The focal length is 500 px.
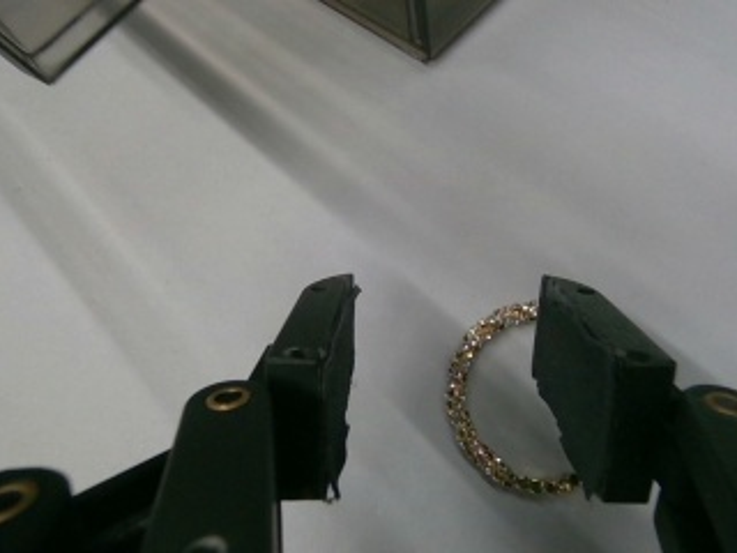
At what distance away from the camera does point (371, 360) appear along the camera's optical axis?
0.126 m

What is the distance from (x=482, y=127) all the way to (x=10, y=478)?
0.427 ft

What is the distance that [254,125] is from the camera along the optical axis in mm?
162

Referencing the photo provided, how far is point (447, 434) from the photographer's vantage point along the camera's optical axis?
0.377 ft

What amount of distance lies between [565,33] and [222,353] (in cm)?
13.8

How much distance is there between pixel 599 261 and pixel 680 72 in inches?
2.53

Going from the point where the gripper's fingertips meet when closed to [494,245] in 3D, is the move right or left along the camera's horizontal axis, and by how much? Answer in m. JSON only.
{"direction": "right", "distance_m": 0.018}

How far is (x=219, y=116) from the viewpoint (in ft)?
0.545

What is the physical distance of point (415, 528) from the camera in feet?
0.359

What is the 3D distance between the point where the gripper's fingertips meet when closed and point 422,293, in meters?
0.017

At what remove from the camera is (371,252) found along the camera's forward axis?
13.6 cm

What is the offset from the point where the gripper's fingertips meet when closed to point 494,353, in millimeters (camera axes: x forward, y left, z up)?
(7, -15, -12)

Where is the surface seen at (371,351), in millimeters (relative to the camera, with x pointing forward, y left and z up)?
(126, -1, -19)

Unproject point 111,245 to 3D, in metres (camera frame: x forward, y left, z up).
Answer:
(0.156, 0.078, 0.009)

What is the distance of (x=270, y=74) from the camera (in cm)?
16.8

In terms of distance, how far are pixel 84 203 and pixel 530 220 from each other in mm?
139

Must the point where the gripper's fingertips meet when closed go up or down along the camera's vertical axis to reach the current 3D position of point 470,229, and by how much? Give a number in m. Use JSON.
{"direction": "up", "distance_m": 0.019}

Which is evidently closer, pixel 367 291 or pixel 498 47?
pixel 367 291

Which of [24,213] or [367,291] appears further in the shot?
[24,213]

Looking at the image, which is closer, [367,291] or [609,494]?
[609,494]

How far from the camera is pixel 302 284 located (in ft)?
0.451

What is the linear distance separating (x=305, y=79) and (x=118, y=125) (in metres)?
0.066

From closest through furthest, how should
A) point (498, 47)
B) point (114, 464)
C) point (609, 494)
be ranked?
1. point (609, 494)
2. point (114, 464)
3. point (498, 47)

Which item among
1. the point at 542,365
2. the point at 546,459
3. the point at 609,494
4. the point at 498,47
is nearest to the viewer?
the point at 609,494

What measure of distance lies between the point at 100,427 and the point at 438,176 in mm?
114

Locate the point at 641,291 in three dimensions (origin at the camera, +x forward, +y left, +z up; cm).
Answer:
(11.7, -6.6, -0.4)

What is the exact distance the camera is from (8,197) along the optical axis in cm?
17.3
